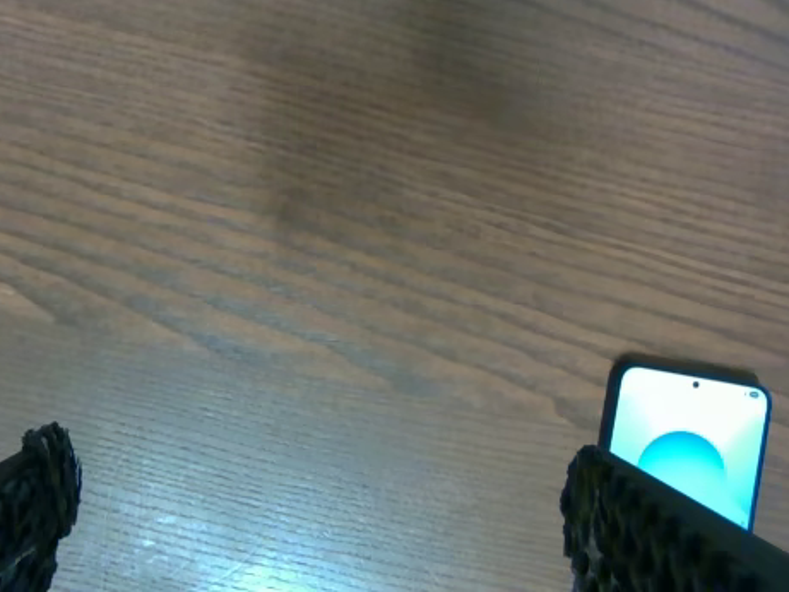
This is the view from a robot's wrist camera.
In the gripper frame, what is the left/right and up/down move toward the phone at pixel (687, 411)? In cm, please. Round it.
18 centimetres right, 10 centimetres down

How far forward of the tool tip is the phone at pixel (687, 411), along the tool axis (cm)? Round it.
14 centimetres

